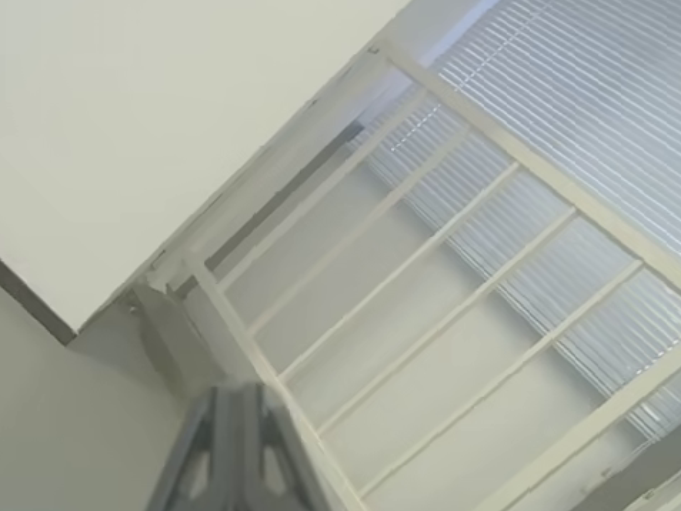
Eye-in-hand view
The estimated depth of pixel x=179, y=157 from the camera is 128.7 centimeters.
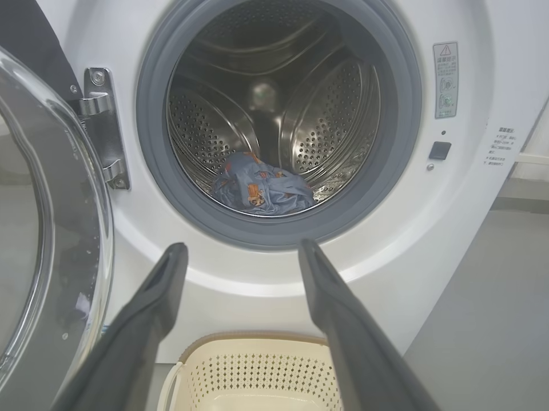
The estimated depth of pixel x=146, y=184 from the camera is 33.4 centimeters.
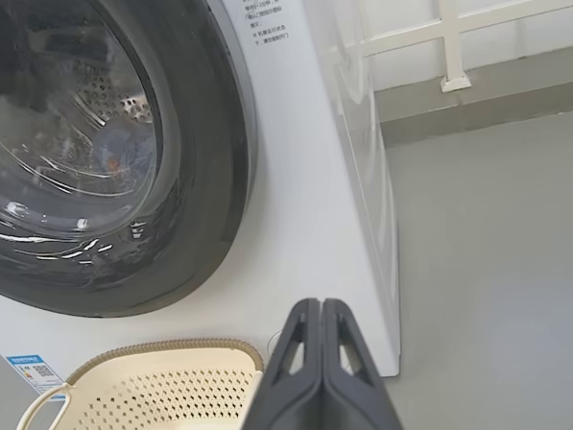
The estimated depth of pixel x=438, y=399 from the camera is 54.5 centimeters.
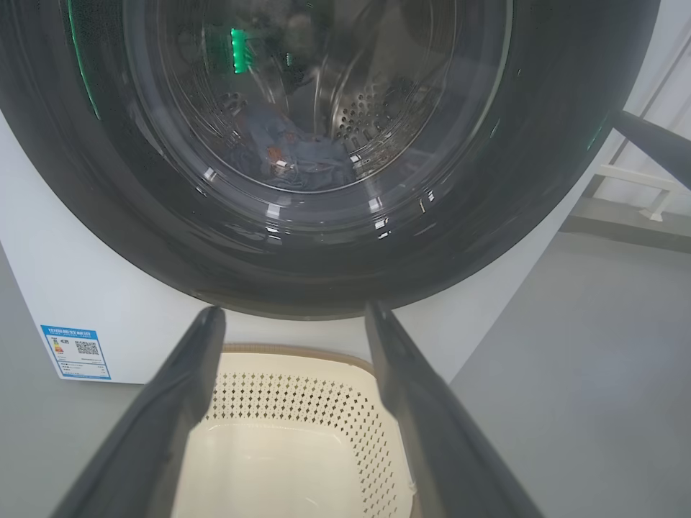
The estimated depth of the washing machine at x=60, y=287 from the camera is 34.7 centimeters.
